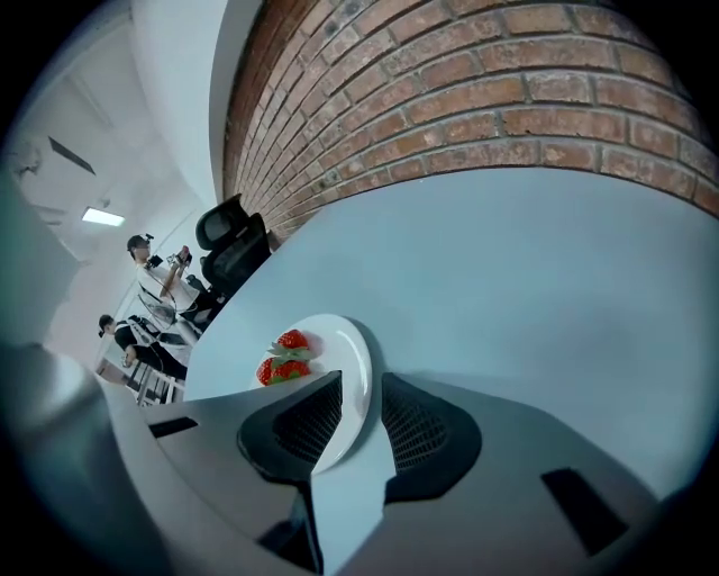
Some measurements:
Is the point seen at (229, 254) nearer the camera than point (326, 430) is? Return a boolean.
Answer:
False
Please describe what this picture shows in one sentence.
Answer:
A wide-angle view shows a gripper with two black-tipped fingers over a white plate of strawberries on a pale table beside a brick wall, with a black chair and people in the background.
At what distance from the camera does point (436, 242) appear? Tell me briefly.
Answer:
Measured from the camera, point (436, 242) is 18.9 centimetres away.
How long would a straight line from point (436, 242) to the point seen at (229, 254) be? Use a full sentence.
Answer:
As the crow flies, point (436, 242) to the point seen at (229, 254) is 84.1 centimetres.
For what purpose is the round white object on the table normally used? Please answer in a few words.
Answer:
Holding or serving food.
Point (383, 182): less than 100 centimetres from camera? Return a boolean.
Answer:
True
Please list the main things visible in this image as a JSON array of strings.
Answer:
["strawberries", "white plate", "table", "brick wall", "black chair", "people", "ceiling light", "gripper fingers"]
